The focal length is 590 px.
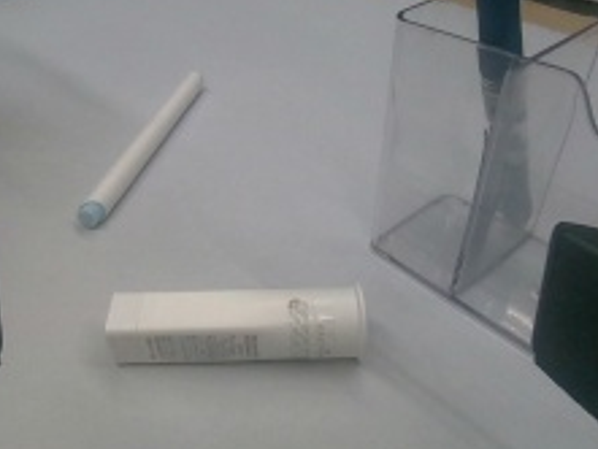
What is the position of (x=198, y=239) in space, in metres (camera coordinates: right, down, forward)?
(-0.045, 0.007, 0.262)

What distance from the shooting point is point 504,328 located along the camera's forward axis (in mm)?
225

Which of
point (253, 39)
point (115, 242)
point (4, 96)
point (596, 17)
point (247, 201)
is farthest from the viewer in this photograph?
point (253, 39)

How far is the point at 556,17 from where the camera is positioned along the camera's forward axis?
0.721 ft

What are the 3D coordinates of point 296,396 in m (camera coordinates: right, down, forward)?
(-0.002, 0.058, 0.202)

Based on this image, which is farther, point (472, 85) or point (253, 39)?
point (253, 39)

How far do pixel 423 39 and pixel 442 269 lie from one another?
88 mm

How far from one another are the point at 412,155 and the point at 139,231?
0.12 metres

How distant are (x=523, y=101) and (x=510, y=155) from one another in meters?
0.02

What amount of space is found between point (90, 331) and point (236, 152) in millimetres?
136

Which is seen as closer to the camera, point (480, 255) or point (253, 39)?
point (480, 255)

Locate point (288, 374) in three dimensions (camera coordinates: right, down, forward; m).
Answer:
(-0.004, 0.052, 0.209)

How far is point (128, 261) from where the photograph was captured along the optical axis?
248 millimetres

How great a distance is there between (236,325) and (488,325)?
3.74 inches

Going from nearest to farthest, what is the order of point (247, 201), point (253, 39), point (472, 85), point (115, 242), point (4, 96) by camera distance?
point (472, 85) < point (115, 242) < point (247, 201) < point (4, 96) < point (253, 39)

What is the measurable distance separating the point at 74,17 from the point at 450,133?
38.8 cm

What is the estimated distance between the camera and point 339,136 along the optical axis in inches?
13.11

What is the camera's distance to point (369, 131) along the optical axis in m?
0.34

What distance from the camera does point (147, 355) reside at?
0.20 meters

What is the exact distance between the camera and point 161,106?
0.35 m

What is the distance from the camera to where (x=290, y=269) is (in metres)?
0.25

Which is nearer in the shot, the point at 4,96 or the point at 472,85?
the point at 472,85

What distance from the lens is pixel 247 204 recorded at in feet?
0.93
